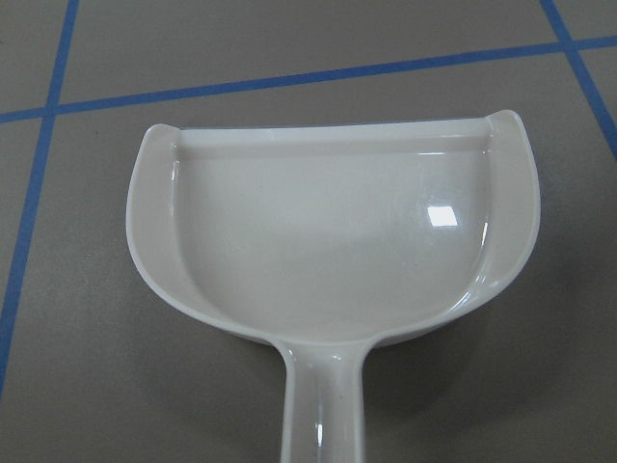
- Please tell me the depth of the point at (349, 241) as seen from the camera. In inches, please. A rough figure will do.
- 11 inches
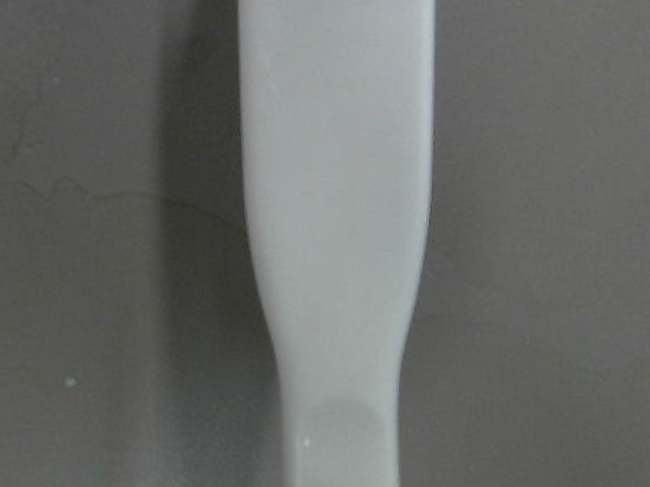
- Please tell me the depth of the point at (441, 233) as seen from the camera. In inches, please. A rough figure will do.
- 10 inches
